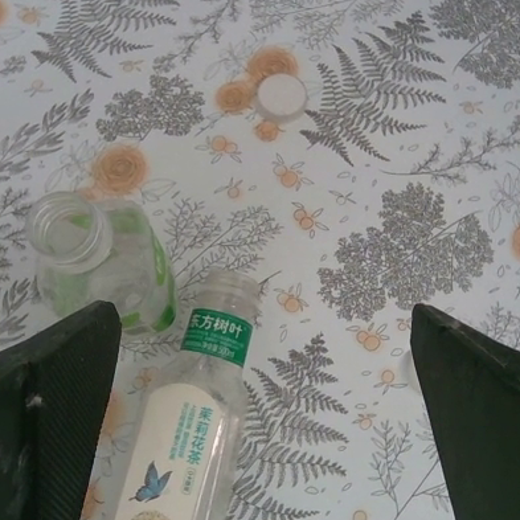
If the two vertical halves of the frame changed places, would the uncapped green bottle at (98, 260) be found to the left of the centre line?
no
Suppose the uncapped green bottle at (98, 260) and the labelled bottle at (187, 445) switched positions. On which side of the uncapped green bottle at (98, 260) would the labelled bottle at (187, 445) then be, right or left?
left
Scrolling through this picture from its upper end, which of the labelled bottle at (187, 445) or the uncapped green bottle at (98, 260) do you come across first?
the uncapped green bottle
